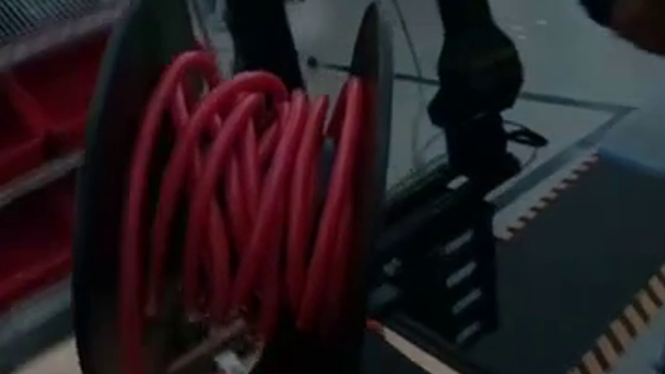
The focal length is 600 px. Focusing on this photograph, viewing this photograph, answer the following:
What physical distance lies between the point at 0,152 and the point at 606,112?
2.25 meters

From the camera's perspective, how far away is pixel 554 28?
3.56 metres

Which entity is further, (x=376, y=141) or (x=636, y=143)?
(x=636, y=143)

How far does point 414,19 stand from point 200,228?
430.1cm

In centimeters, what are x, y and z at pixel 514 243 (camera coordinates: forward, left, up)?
(192.5, -56.4, -18.1)

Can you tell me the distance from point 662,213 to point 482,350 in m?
1.40

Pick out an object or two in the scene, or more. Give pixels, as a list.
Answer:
- cords (250, 208)

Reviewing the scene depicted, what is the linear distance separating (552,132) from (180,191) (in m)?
2.59

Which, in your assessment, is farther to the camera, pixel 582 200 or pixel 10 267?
pixel 582 200

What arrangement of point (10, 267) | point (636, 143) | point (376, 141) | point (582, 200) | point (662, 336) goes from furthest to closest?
point (582, 200)
point (10, 267)
point (662, 336)
point (636, 143)
point (376, 141)

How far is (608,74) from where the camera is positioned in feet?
9.42

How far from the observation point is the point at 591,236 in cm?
187.3

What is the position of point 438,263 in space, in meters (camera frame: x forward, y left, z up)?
(0.665, -0.114, -0.085)

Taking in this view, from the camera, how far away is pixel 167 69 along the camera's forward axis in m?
0.11

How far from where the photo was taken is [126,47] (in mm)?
101

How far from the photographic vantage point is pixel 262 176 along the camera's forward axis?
10.2 centimetres

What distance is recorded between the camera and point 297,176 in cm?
9.9

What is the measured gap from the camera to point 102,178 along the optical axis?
9.3 cm
